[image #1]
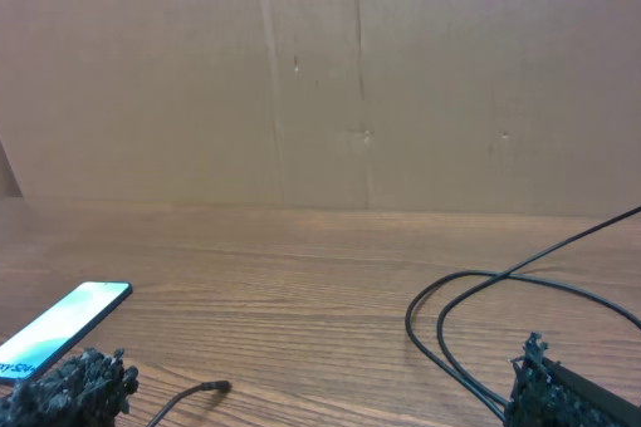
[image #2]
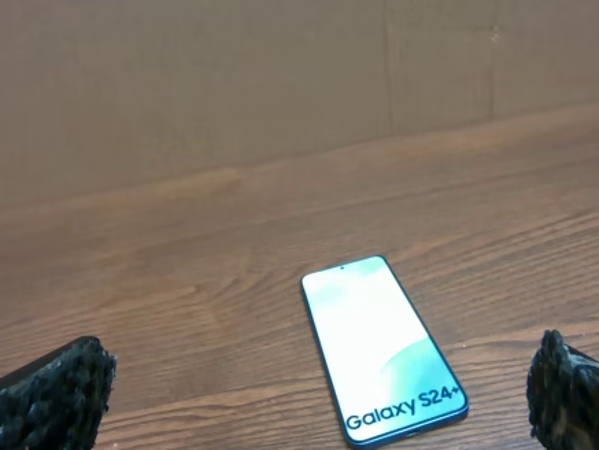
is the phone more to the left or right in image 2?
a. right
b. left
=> a.
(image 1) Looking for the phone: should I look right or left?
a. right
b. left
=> b.
